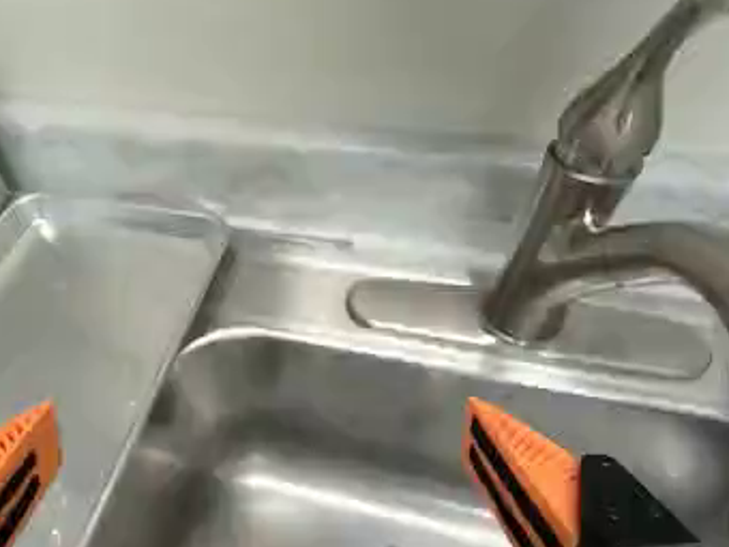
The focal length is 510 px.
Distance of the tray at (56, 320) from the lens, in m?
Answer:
0.393 metres
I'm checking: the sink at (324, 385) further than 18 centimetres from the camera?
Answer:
yes
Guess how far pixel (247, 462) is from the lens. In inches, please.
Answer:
20.0 inches
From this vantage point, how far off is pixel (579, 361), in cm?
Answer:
41.0 centimetres
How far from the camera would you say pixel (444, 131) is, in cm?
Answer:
43.7 centimetres
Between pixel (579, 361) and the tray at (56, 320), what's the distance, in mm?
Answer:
415 millimetres
